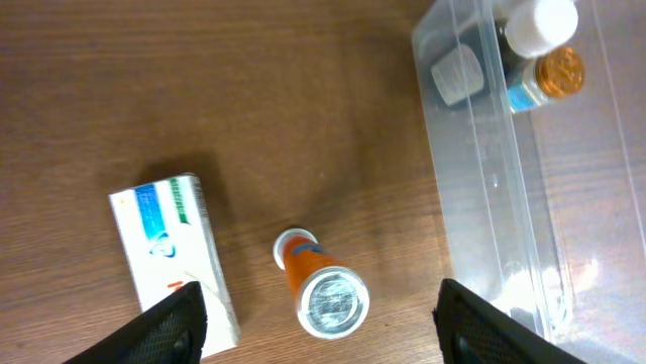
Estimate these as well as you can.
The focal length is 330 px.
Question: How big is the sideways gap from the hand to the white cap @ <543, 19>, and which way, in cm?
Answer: 12.3 cm to the right

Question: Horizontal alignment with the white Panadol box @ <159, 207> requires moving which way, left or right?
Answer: left

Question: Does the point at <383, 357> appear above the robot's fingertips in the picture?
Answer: no

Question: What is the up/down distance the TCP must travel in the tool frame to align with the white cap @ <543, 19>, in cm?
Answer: 7.4 cm up

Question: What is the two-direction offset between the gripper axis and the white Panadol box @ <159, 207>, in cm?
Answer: 10.8 cm to the left / 3.8 cm down

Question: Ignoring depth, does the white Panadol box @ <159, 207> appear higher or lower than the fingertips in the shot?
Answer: higher

